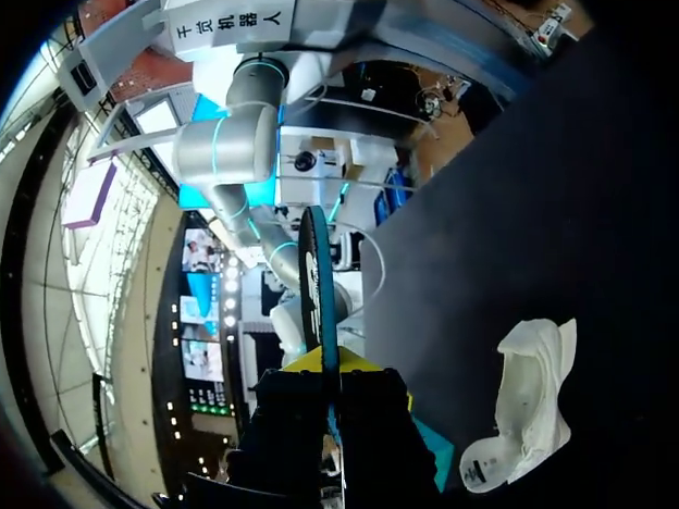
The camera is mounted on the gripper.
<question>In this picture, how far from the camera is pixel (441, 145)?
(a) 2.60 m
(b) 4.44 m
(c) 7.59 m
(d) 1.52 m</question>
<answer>d</answer>
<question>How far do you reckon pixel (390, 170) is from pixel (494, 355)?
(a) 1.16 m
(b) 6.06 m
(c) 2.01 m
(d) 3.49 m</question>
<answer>c</answer>
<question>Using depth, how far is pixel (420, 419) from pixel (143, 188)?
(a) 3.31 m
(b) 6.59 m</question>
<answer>b</answer>
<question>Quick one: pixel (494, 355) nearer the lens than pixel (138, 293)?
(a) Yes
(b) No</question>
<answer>a</answer>
